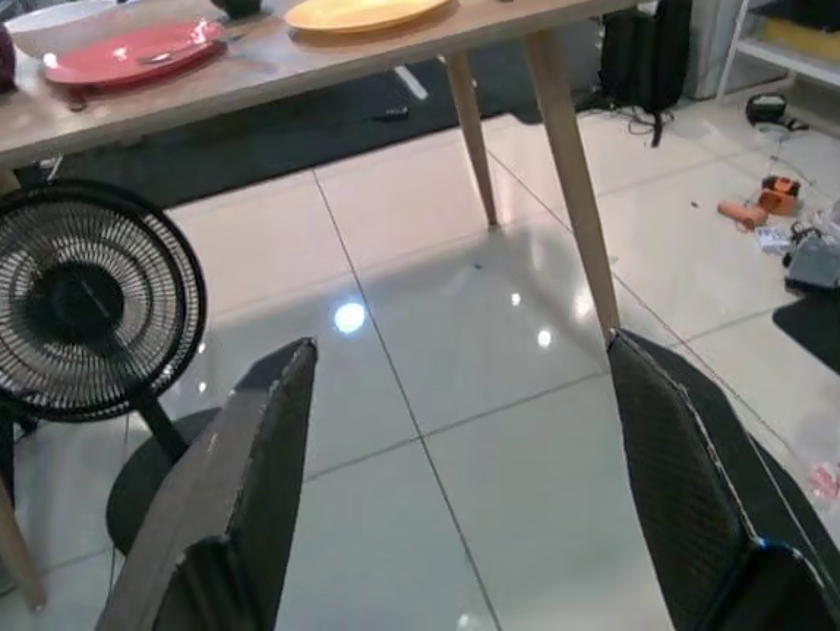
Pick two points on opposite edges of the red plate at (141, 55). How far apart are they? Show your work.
Real size ≈ 21.8 cm
Opposite edges: (48, 79), (225, 35)
Apparent size = √((225 − 48)² + (79 − 35)²) = 182 px
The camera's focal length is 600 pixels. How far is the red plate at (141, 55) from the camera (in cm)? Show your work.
Distance from the camera = focal length × real size ÷ apparent size = 600 × 21.8 ÷ 182 = 71.9 cm
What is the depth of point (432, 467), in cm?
107.5
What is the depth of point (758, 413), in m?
1.028
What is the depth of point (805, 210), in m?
1.454
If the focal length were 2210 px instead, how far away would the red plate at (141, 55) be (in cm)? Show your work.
Distance from the camera = focal length × real size ÷ apparent size = 2210 × 21.8 ÷ 182 = 264.7 cm
